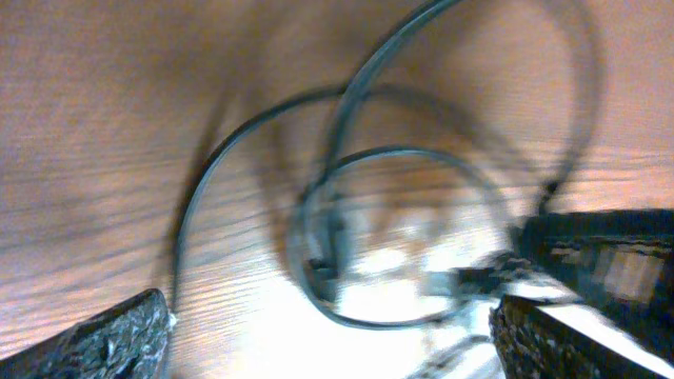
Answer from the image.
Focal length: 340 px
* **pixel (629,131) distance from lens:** 31.4 centimeters
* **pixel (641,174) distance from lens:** 35.4 centimeters
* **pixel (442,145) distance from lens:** 18.4 centimeters
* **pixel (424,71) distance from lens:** 16.7 centimeters
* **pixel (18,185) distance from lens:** 9.6 centimeters
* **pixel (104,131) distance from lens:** 10.4 centimeters
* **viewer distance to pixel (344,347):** 17.5 centimeters
